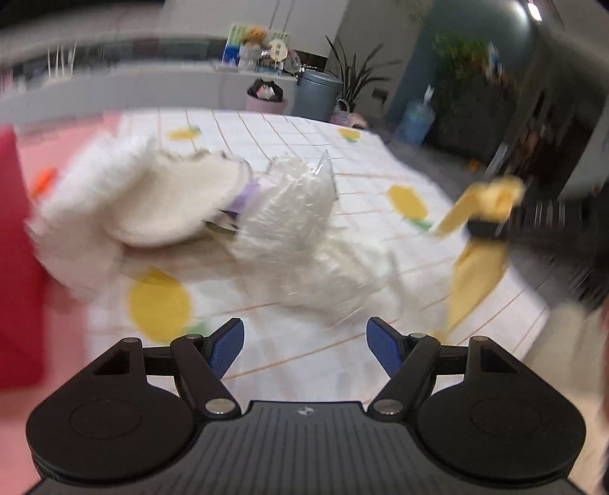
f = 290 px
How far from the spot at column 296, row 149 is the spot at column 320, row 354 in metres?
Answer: 0.33
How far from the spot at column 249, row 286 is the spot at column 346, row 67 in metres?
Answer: 2.04
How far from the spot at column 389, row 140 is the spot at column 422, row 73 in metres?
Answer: 0.75
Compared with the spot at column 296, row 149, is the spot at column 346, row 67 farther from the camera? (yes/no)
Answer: Yes
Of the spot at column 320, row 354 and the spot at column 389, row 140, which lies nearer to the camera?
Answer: spot at column 320, row 354
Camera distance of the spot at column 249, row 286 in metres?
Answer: 0.21
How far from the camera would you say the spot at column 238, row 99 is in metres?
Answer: 1.45
